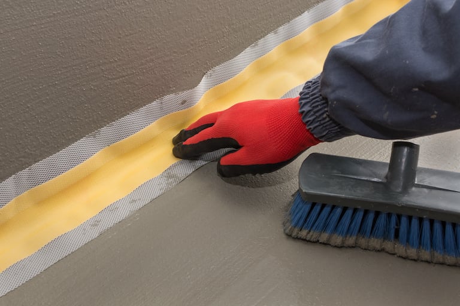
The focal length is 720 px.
[request] What depth would a depth sensor at the camera report for the red glove? Tell me briefly.
[reply] 98.3 centimeters or so.
[request] How far do you reckon pixel [355, 230] is from the red glove at [248, 136]? Tell me briefly.
[reply] About 19.4 centimeters, straight-line.
[request] Is pixel [259, 67] more in the foreground than pixel [355, 230]? Return a boolean.
[reply] false
[request] What's the z-distance of pixel [162, 82] from the camera? Tell me briefly.
[reply] Depth: 103.5 centimeters.
[request] Let me know the depth of pixel [423, 193]. Tell me briefly.
[reply] Maybe 93.6 centimeters.
